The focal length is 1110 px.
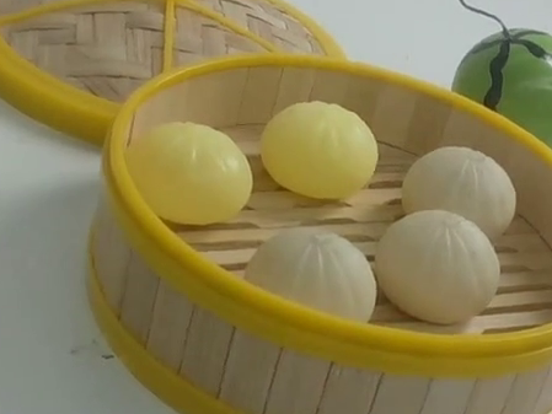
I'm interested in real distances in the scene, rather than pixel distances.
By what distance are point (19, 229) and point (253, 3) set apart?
263 millimetres

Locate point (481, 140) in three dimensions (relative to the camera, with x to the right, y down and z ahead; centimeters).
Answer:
(9.9, -3.2, 53.7)

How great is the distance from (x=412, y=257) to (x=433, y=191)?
0.06 meters

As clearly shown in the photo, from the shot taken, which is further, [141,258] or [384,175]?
[384,175]

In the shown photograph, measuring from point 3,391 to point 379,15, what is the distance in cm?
46.4

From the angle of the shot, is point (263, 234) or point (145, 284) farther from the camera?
point (263, 234)

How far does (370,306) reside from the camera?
0.41 meters

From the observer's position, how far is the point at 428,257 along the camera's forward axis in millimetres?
436

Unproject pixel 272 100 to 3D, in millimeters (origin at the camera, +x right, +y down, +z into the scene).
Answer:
(-2, -52, 543)

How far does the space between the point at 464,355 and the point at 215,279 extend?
0.09 metres

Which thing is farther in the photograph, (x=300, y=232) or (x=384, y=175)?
(x=384, y=175)

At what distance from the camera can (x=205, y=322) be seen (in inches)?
15.38

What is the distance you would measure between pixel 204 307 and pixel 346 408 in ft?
0.20

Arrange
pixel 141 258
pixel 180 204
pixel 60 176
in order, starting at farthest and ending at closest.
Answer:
pixel 60 176 > pixel 180 204 > pixel 141 258

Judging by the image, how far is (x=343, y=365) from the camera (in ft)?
1.24

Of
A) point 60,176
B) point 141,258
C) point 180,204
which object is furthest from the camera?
point 60,176

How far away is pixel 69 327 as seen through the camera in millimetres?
440

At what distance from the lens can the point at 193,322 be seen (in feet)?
1.29

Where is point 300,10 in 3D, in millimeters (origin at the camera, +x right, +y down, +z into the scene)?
(17, -133, 761)

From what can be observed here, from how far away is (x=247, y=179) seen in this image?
1.555ft

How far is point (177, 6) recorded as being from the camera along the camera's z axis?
62.6cm

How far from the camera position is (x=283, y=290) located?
0.40 metres

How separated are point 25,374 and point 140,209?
0.249 ft
